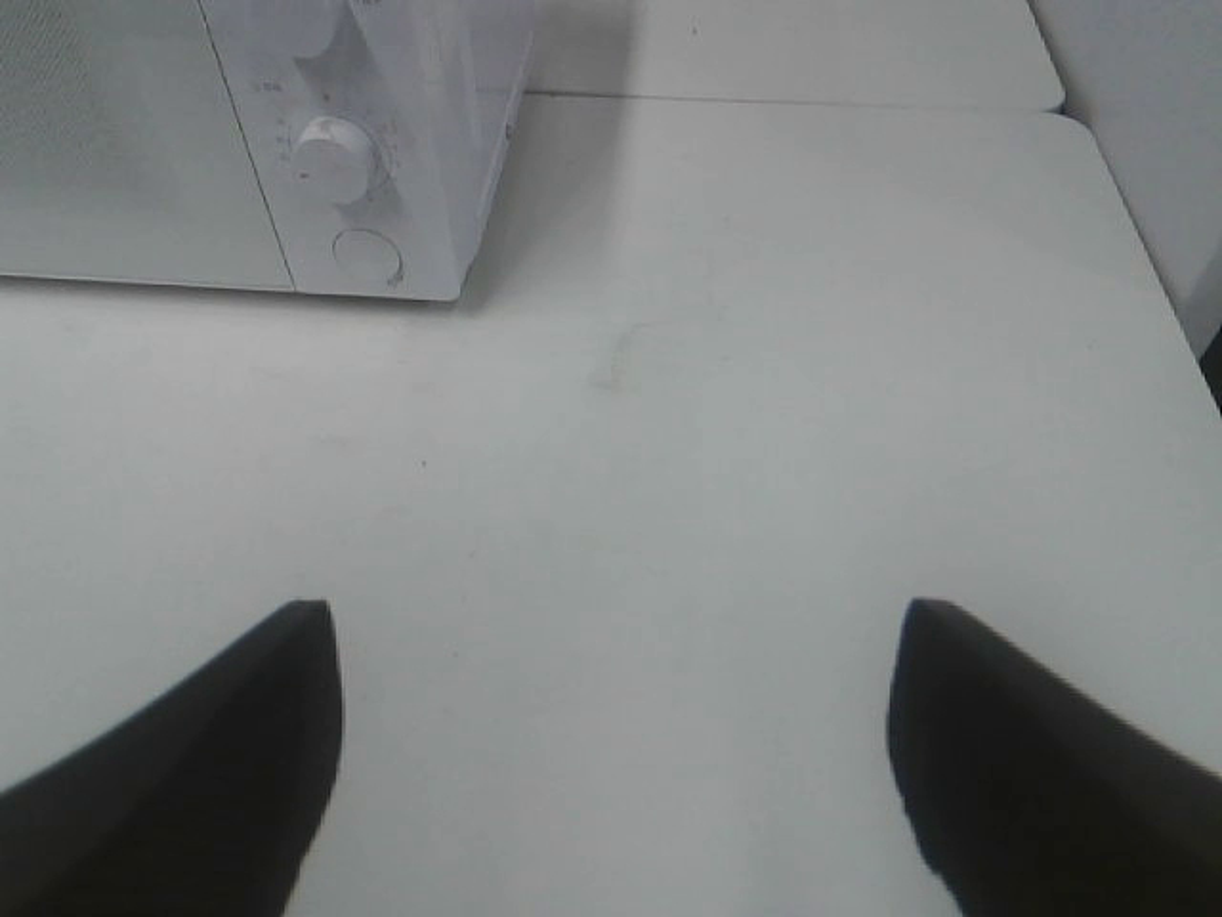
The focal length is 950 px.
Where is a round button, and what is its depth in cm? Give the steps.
Position in the image: (367, 256)
Edge pixels: (335, 257), (400, 257)
Size in the image = 400 - 335 = 65 px
True size: about 3.5 cm
Depth = focal length * true size / size in the image = 950 * 3.5 / 65 = 51.2 cm
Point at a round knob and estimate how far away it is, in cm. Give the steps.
Position in the image: (337, 163)
Edge pixels: (319, 195), (354, 125)
Size in the image = sqrt((354 - 319)^2 + (195 - 125)^2) = 78 px
True size: about 3.7 cm
Depth = focal length * true size / size in the image = 950 * 3.7 / 78 = 45.1 cm
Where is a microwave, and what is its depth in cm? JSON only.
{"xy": [243, 144], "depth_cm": 46.1}
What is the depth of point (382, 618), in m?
0.415
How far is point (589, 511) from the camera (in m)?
0.452
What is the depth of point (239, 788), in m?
0.092
